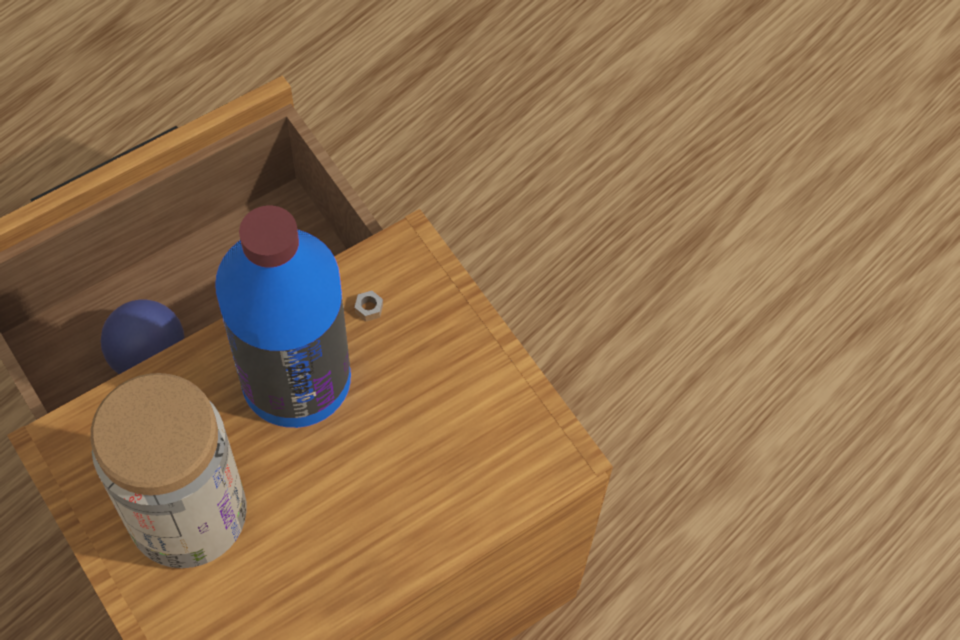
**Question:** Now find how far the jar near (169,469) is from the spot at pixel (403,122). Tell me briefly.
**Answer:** Straight line: 61.5 cm.

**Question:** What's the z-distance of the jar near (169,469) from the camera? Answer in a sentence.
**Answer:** That's 78.8 cm.

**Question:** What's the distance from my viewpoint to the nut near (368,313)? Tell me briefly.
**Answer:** Close to 96.9 cm.

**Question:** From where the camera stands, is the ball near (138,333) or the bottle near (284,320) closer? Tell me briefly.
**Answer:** Going with the bottle.

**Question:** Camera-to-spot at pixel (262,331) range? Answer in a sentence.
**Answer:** I'd estimate 82.9 cm.

